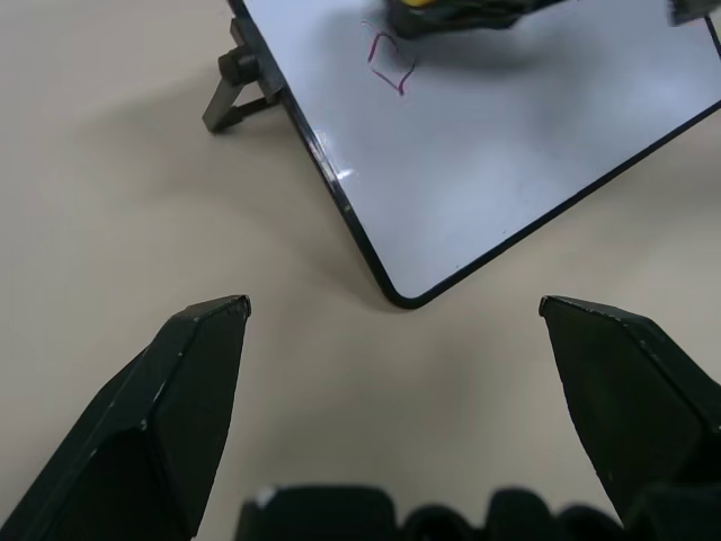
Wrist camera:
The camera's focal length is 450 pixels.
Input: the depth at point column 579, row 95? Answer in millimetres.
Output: 233
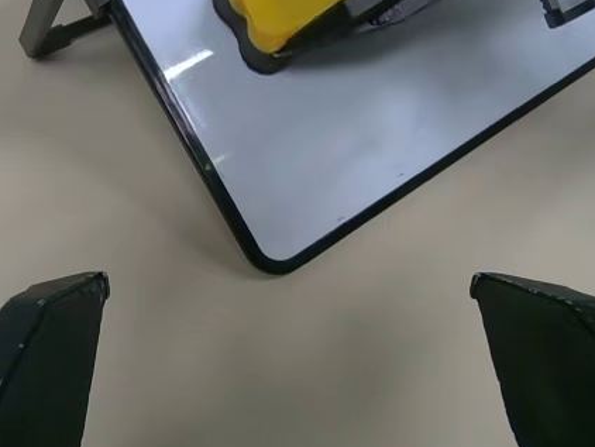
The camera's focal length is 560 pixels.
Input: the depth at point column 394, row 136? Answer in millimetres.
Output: 216
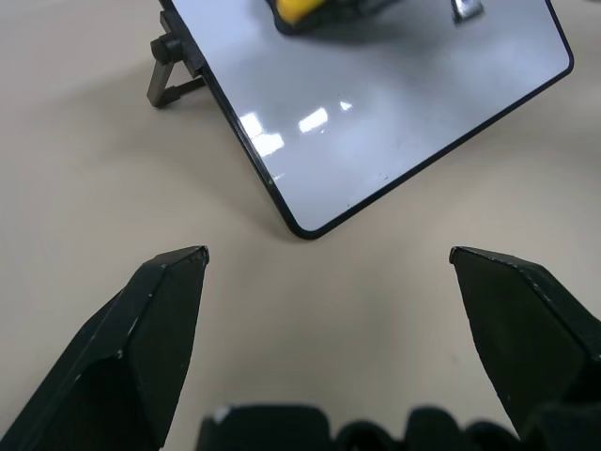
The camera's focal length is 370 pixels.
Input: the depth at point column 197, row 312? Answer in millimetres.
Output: 94
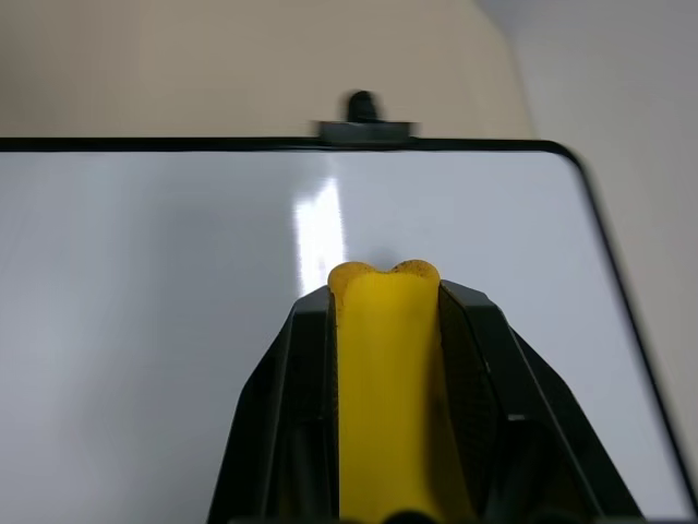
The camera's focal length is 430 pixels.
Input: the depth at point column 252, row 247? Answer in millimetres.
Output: 119
